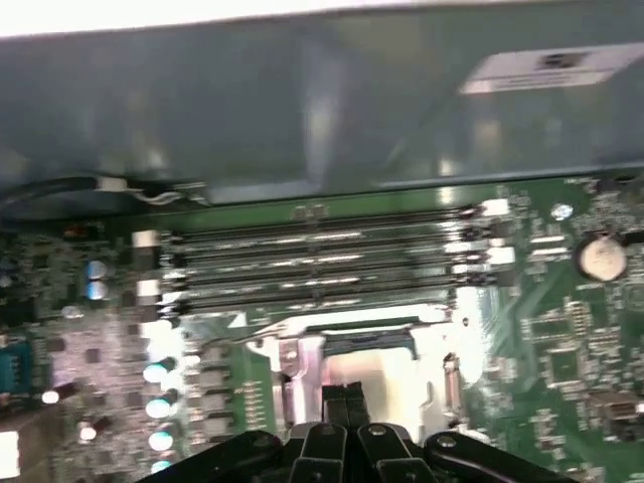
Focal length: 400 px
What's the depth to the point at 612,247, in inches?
7.1 in

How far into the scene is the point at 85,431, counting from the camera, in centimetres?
16.3 cm

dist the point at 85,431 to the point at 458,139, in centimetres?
18.2 cm

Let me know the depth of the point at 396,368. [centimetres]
17.3 cm

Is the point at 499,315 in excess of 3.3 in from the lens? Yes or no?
yes

